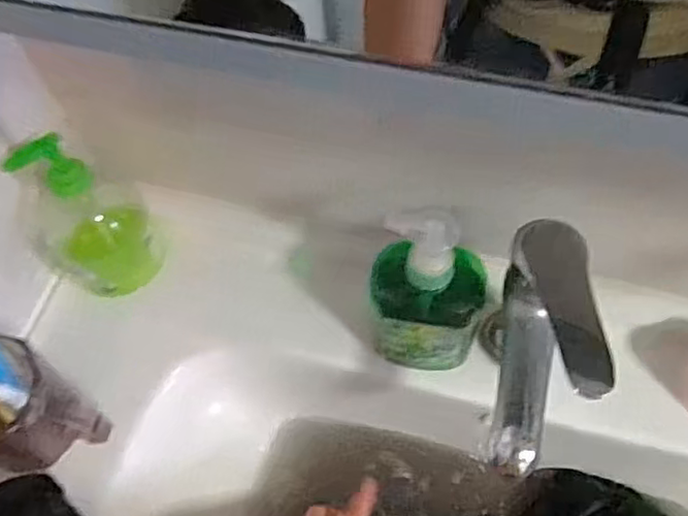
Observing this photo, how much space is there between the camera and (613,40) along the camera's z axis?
22.32 inches

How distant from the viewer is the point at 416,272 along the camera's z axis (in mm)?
427

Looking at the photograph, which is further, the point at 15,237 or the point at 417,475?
the point at 417,475

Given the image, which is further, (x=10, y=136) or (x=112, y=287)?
(x=112, y=287)

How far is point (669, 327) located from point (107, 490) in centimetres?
46.6

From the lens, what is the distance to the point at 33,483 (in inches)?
18.06

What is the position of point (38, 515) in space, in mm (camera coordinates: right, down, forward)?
(-209, 176, 455)

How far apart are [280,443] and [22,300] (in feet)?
0.813

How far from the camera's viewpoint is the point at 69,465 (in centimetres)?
51.3

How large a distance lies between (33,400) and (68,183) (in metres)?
0.157

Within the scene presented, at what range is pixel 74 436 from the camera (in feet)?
1.660

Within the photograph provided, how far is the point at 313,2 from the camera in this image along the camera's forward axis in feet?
3.514

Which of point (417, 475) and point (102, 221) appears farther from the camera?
point (417, 475)

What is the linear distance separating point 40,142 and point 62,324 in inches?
7.12

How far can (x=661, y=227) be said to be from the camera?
0.502 meters

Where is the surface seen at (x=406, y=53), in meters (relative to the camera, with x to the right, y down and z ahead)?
(0.054, -0.176, 0.560)

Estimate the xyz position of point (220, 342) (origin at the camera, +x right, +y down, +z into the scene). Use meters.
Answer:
(-0.111, 0.076, 0.593)

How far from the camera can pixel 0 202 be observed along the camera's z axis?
495 mm

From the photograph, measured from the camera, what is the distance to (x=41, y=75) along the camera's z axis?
1.637 ft

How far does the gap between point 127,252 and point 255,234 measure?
0.113 meters

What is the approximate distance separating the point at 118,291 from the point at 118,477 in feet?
0.492
